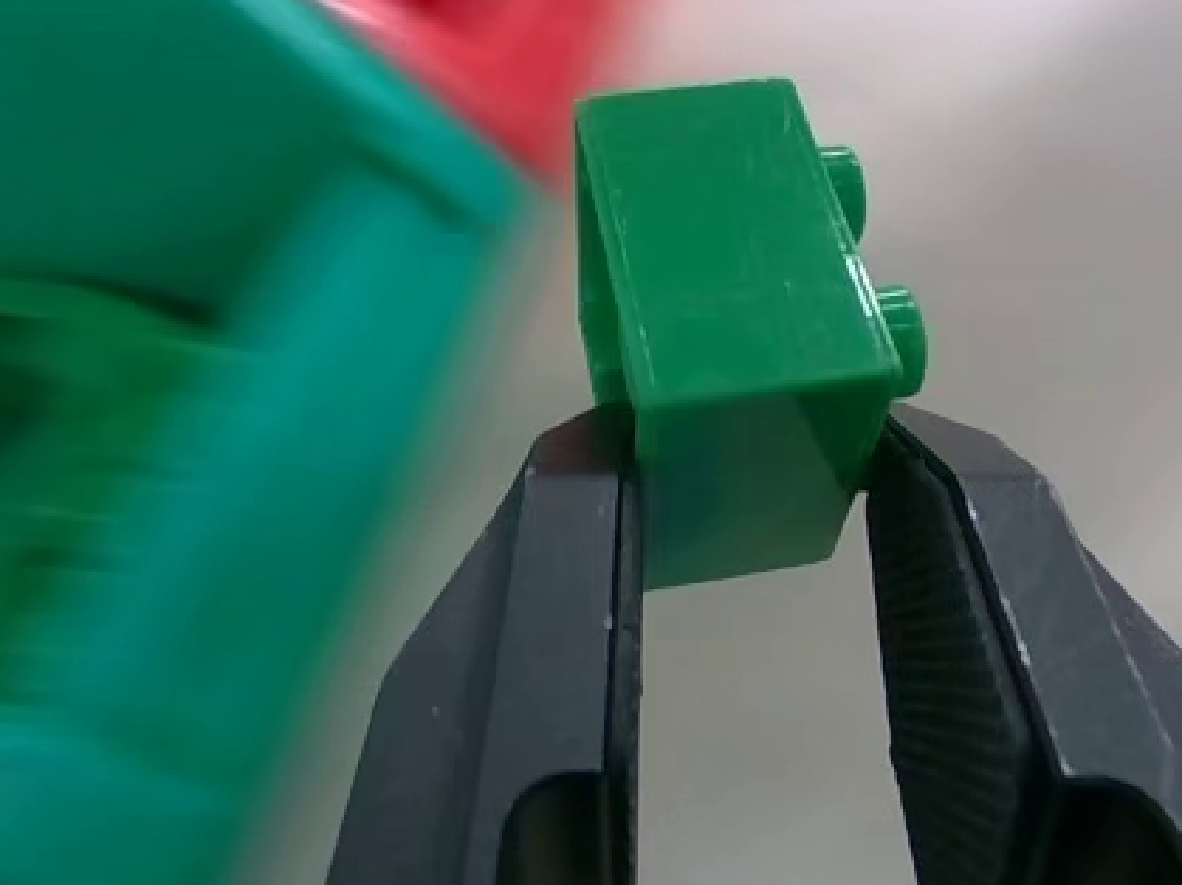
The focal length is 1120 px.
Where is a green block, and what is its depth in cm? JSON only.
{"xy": [737, 319], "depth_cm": 8.6}
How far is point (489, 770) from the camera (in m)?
0.059
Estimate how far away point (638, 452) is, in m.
0.087
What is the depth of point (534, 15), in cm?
21.8
